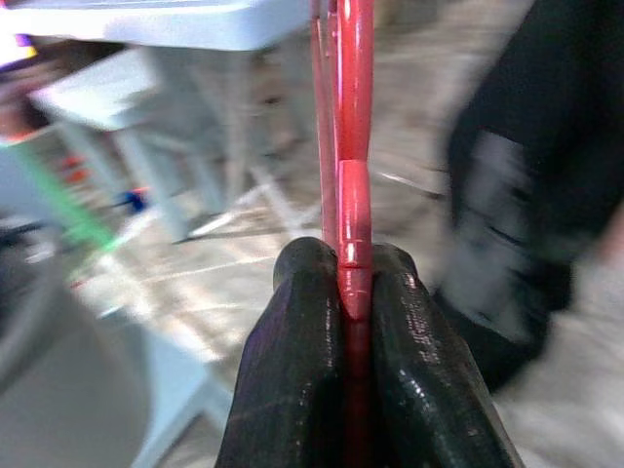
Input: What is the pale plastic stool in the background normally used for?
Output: It is normally used for sitting on.
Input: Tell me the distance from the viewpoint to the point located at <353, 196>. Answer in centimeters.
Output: 7.5 cm
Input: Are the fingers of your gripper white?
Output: No, they are black.
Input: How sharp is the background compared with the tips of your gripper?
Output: The background is very blurry, while the gripper tips are much clearer.
